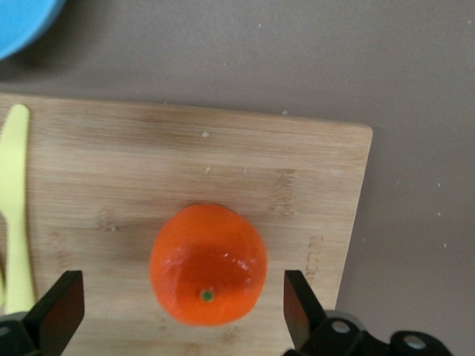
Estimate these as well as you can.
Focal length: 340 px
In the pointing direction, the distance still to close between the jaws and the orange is 0.025 m.
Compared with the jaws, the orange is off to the right.
